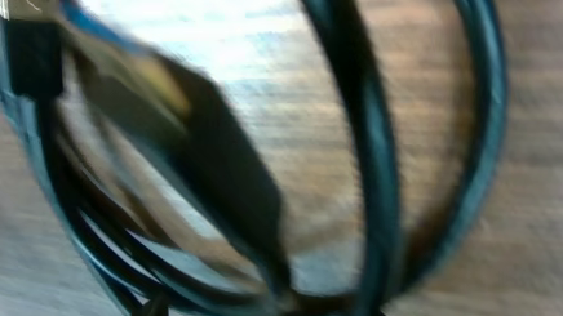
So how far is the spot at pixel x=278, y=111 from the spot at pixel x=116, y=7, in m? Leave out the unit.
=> 0.047
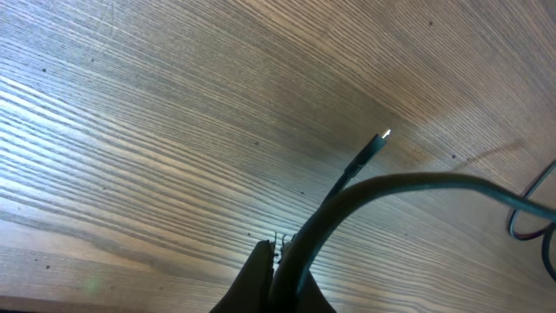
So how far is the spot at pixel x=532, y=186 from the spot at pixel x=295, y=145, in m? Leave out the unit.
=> 0.375
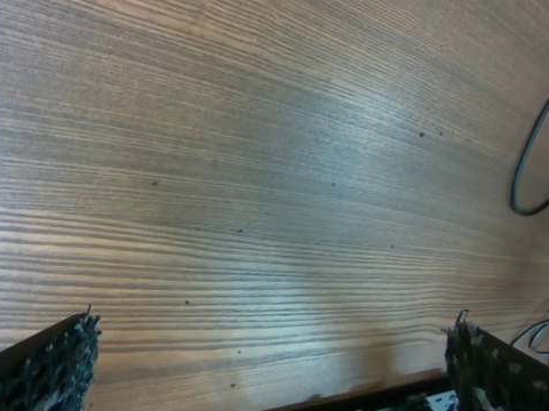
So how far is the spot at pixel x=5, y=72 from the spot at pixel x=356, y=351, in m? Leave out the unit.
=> 0.427
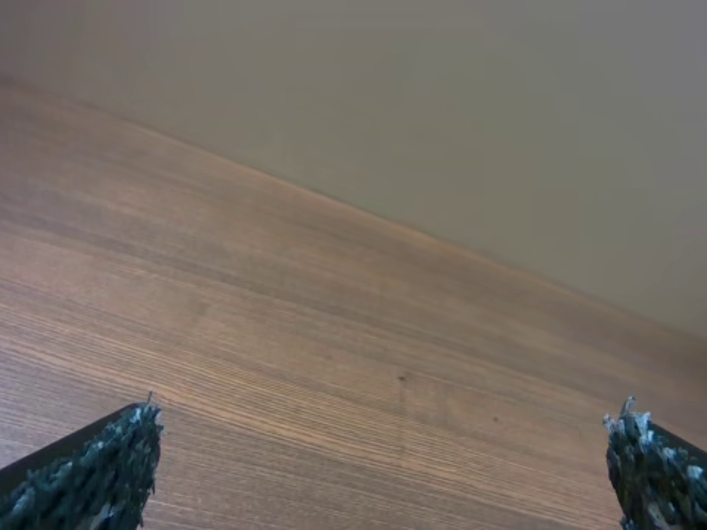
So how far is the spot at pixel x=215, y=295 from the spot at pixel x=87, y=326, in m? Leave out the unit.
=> 0.094
